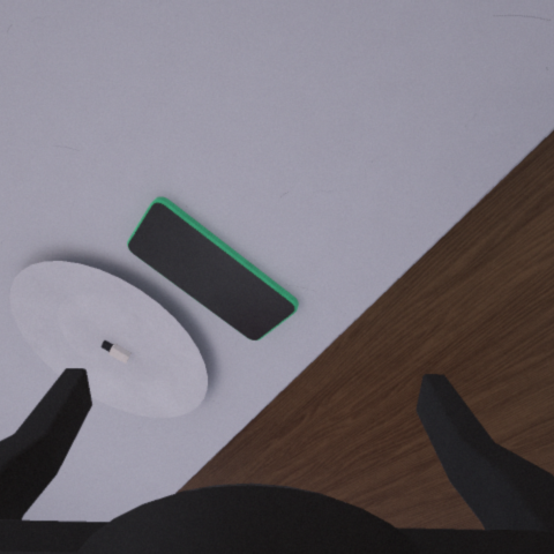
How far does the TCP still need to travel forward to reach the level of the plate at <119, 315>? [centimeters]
31.5 cm.
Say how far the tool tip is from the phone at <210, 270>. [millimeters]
269 mm.
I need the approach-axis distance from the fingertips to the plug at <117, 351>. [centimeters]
32.4 cm.
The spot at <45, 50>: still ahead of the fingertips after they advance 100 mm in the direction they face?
Yes.
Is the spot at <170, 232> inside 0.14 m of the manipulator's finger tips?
No.
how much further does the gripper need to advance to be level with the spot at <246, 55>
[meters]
0.209 m.
